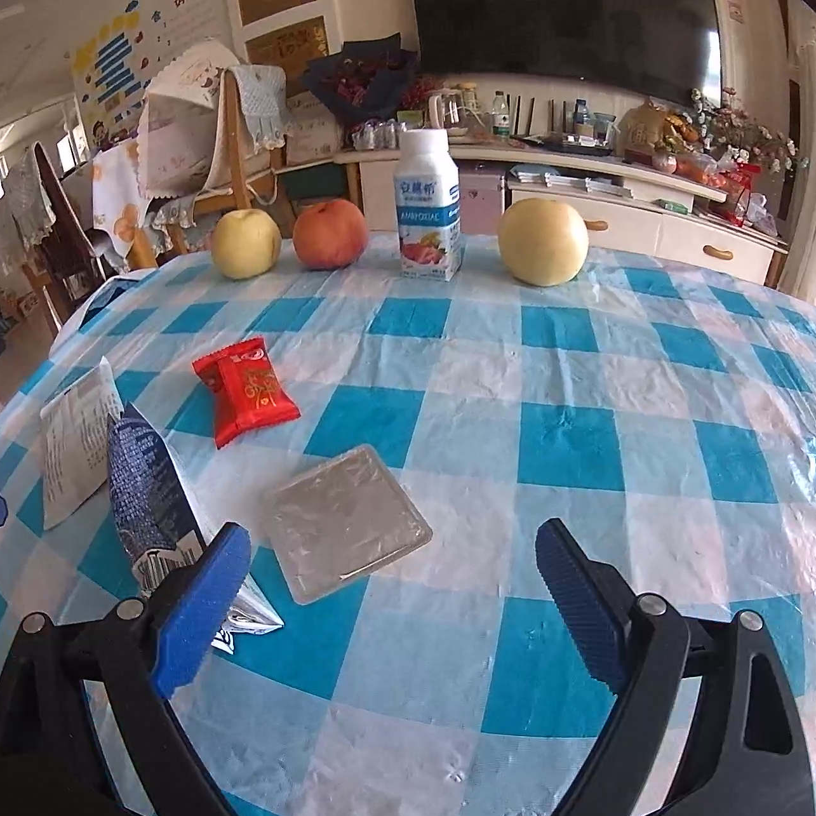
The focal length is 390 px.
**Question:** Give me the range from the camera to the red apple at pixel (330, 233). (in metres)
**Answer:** I'd say 0.340 m.

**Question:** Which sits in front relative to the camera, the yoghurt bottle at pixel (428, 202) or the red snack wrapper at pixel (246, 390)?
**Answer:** It looks like the red snack wrapper is nearer.

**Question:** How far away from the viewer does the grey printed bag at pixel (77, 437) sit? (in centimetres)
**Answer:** Approximately 21.4 cm.

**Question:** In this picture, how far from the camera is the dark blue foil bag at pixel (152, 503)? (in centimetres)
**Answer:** Close to 12.8 cm.

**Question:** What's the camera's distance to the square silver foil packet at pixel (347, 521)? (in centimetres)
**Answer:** It's roughly 16.4 cm from the lens.

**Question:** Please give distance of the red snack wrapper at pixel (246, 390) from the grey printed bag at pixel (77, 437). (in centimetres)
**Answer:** Estimated: 14.6 cm.

